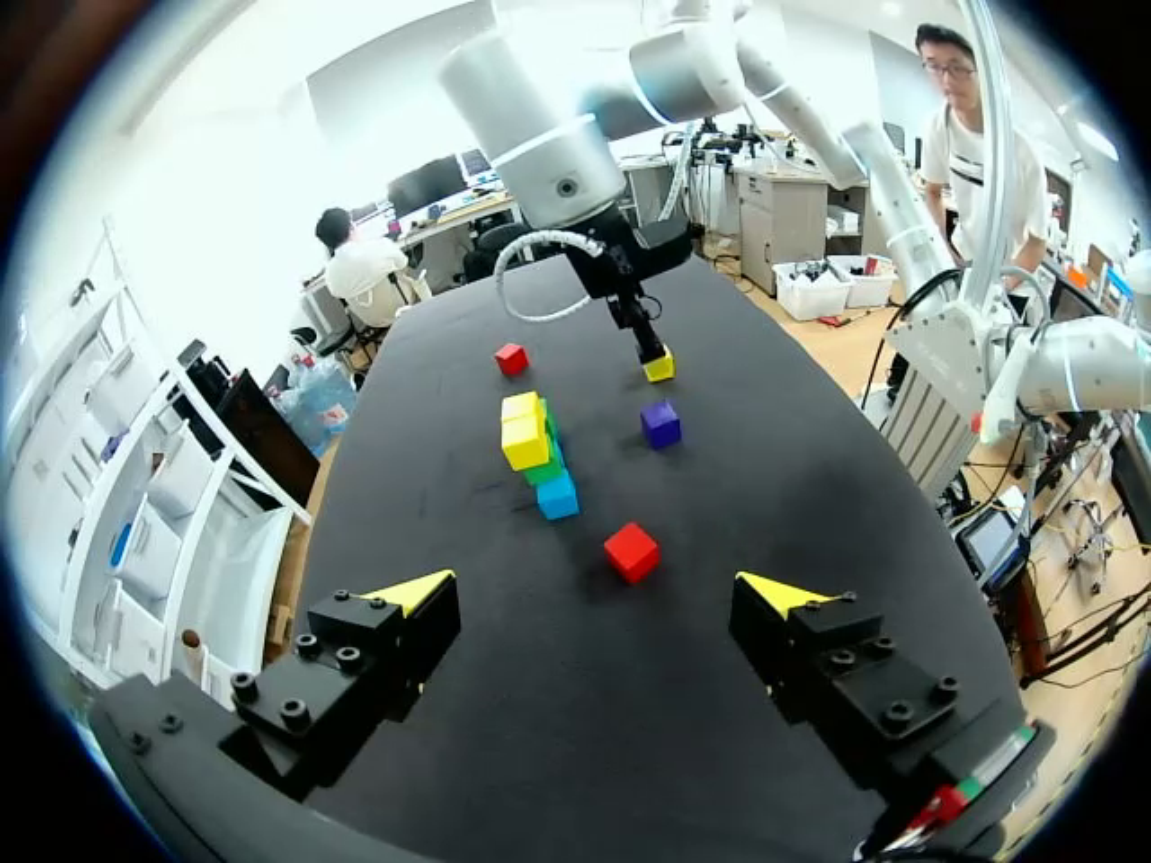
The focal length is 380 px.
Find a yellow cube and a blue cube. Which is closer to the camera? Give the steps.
Yellow cube: pixel (526, 432), depth ~ 29.4 cm
Blue cube: pixel (558, 502), depth ~ 32.5 cm
Comparison: 29.4 < 32.5
Answer: yellow cube
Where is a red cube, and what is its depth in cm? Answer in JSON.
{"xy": [633, 552], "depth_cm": 27.2}
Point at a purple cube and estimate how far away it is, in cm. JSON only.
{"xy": [660, 423], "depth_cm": 35.5}
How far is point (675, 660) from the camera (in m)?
0.235
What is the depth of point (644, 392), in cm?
43.5
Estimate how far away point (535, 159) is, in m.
0.228
